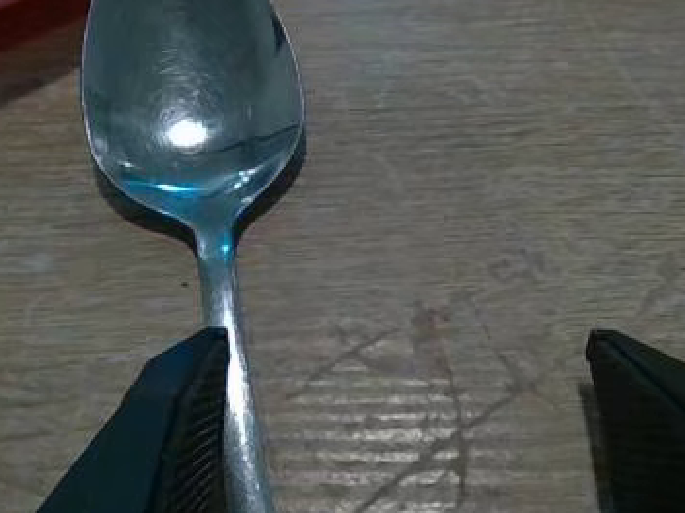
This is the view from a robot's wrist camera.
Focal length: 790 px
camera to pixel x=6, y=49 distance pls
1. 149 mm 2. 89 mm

1

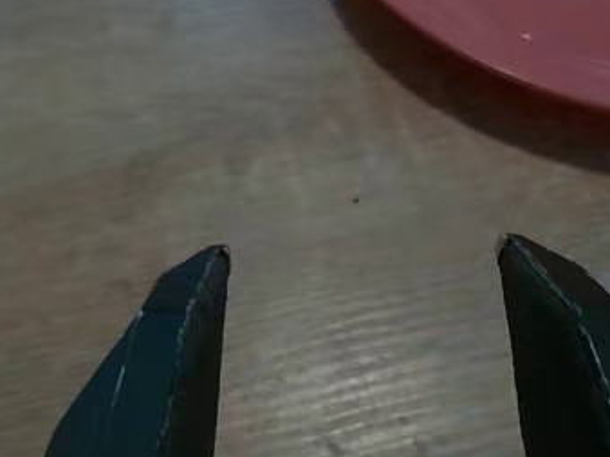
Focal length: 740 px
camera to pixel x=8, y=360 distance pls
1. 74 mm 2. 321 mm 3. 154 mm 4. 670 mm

3

